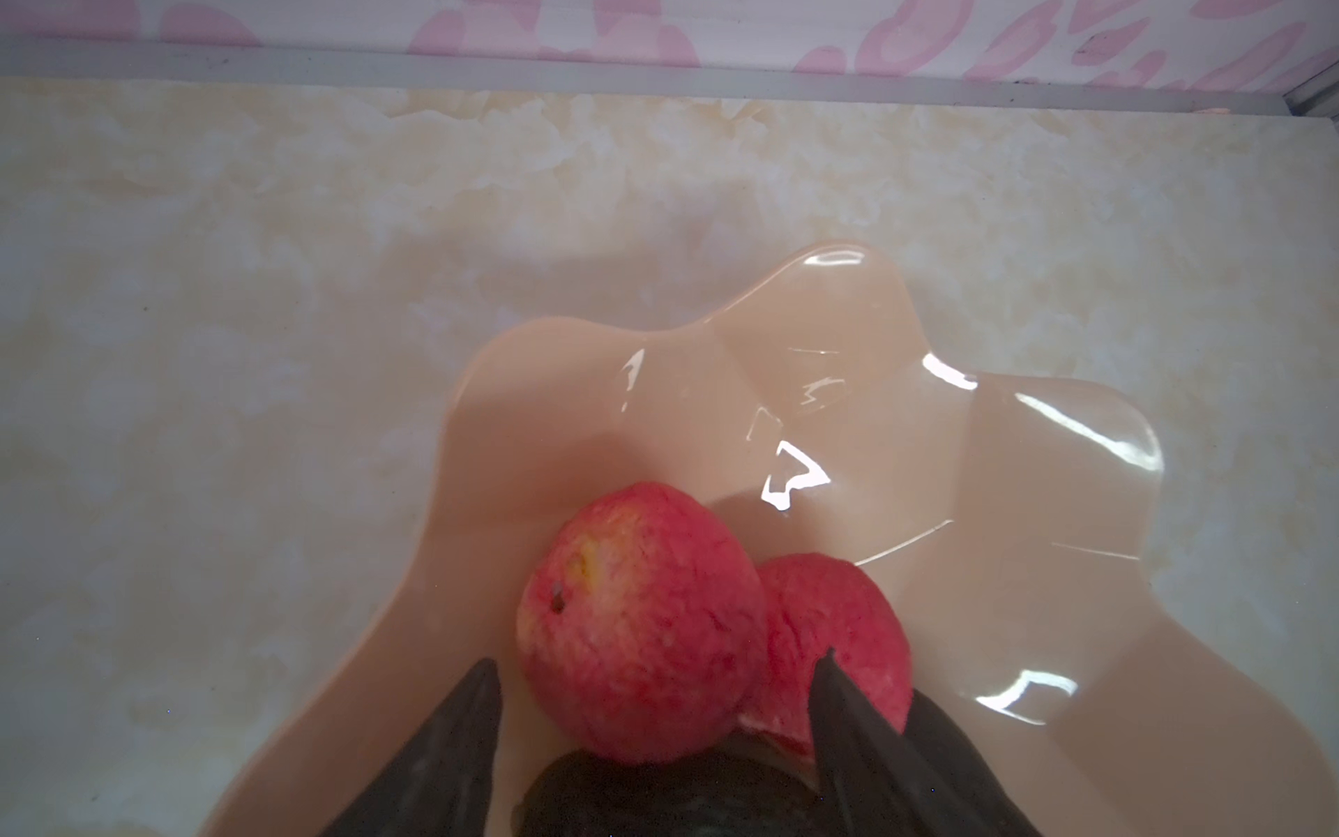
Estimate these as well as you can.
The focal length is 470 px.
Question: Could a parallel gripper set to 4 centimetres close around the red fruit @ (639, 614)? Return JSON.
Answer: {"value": false}

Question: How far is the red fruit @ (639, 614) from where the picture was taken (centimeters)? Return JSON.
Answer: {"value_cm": 9.5}

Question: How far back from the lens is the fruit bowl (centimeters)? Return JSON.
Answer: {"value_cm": 15.5}

